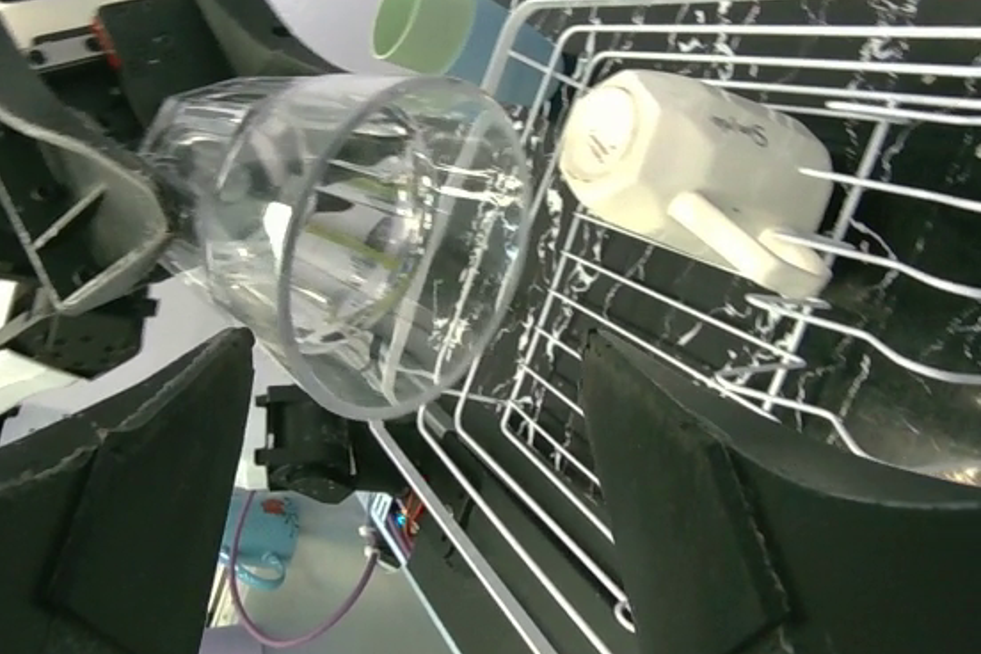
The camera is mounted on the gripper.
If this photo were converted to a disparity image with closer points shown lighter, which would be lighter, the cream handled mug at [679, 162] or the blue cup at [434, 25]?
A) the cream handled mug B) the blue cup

A) the cream handled mug

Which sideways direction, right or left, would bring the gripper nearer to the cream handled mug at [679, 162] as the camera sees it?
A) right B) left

A) right

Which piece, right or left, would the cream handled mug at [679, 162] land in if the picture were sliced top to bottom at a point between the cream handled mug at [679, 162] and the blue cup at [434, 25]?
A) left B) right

B) right

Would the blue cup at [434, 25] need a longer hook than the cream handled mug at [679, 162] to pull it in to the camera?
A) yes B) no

A) yes

